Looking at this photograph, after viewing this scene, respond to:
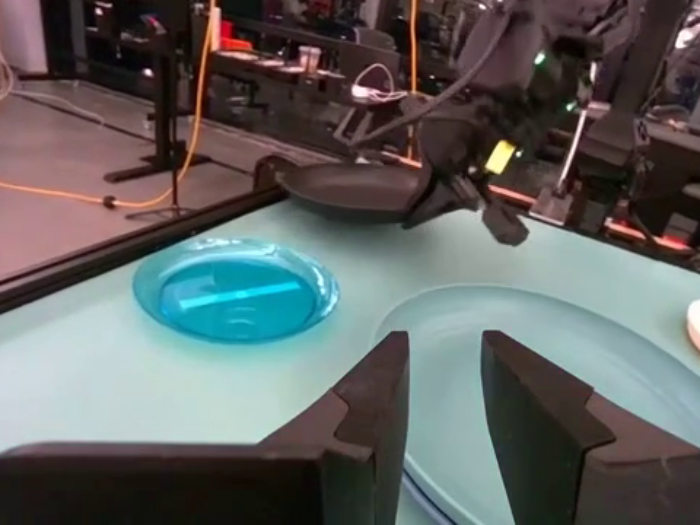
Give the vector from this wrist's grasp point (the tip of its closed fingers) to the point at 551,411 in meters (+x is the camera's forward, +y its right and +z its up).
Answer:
(-0.043, 0.007, -0.001)

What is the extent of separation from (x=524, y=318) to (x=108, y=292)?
0.32 meters

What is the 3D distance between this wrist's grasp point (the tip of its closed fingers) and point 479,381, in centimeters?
24.6

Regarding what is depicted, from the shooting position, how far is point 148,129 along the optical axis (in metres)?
3.48

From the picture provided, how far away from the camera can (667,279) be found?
22.06 inches

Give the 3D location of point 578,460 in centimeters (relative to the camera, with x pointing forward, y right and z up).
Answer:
(5.6, 2.9, -2.5)

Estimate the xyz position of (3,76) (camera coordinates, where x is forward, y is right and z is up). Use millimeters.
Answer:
(3607, -2436, 1317)

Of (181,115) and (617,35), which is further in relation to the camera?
(181,115)

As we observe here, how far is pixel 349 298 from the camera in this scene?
0.42 metres

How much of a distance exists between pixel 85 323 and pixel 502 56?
35.4cm

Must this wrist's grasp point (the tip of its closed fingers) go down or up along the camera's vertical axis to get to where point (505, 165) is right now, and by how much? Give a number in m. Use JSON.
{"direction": "up", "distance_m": 0.107}

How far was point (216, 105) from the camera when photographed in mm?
3720

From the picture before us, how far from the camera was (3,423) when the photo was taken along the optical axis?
26.2cm

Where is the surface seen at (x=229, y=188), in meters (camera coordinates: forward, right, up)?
(2.772, -0.674, 0.418)

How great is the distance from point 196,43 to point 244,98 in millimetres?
1583

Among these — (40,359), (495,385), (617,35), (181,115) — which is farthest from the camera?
(181,115)

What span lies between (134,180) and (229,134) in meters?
1.19

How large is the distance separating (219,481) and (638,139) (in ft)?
2.18

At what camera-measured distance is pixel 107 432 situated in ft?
0.87

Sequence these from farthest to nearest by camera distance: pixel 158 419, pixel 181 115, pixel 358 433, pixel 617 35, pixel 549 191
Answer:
pixel 181 115, pixel 549 191, pixel 617 35, pixel 158 419, pixel 358 433

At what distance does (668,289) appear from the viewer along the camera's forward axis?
0.53 metres

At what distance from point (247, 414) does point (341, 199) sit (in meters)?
0.37

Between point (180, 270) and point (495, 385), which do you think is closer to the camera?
point (495, 385)

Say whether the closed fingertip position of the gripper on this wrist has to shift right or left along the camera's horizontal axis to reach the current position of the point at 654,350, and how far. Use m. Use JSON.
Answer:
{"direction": "right", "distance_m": 0.215}

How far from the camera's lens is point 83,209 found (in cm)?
229.5

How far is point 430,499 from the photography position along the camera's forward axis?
226mm
